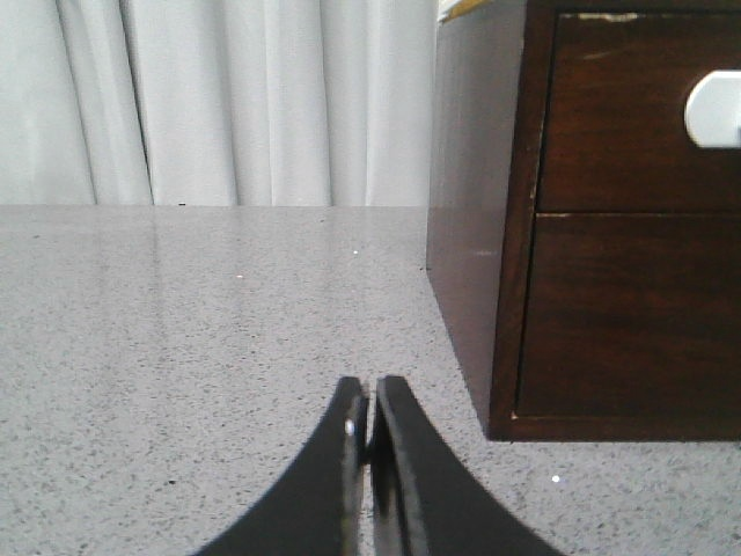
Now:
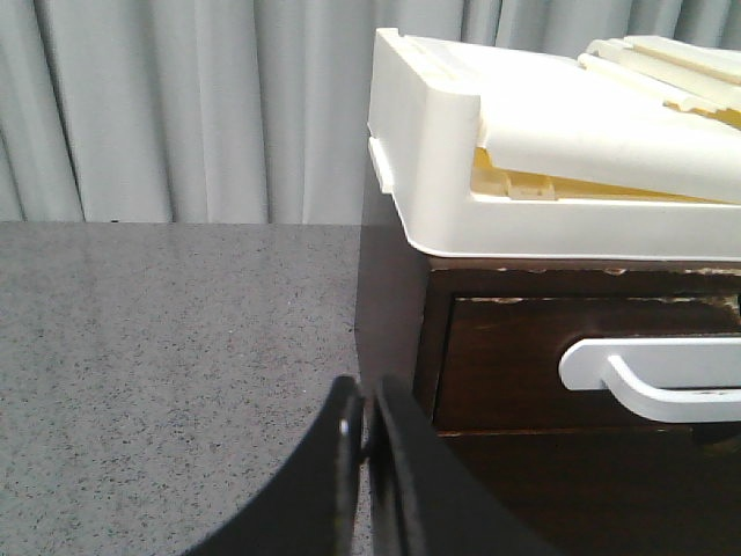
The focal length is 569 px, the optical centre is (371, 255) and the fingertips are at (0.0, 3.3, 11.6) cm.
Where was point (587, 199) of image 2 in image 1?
out of view
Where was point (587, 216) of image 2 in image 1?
out of view
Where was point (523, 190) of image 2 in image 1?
out of view
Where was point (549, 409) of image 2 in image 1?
[677, 182]
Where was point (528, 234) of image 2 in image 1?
out of view
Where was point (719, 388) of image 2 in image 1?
out of view
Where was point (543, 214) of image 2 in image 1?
out of view
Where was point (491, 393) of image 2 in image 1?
[604, 155]
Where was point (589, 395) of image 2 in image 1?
[725, 159]
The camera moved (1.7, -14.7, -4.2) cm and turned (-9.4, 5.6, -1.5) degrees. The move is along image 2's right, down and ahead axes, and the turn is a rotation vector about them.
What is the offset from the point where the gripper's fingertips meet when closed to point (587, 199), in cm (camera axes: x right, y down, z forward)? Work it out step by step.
Same point in image 1: out of view, so can't triangulate
Depth by eye ≈ 25.2 cm
Right of the camera = (x − centre x) × depth ÷ focal length = (587 − 371) × 25.2 ÷ 569 = 9.6 cm
Down from the camera = (y − centre y) × depth ÷ focal length = (199 − 255) × 25.2 ÷ 569 = -2.5 cm
Offset = (right, down, depth) − fingertips = (9.6, -2.5, 25.2) − (0.0, 3.3, 11.6) = (9.6, -5.8, 13.6) cm
Between the fingers? no
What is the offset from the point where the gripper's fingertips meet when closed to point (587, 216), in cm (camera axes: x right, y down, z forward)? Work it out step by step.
Same point in image 1: out of view, so can't triangulate
Depth by eye ≈ 25.3 cm
Right of the camera = (x − centre x) × depth ÷ focal length = (587 − 371) × 25.3 ÷ 569 = 9.6 cm
Down from the camera = (y − centre y) × depth ÷ focal length = (216 − 255) × 25.3 ÷ 569 = -1.7 cm
Offset = (right, down, depth) − fingertips = (9.6, -1.7, 25.3) − (0.0, 3.3, 11.6) = (9.6, -5.0, 13.7) cm
Between the fingers? no
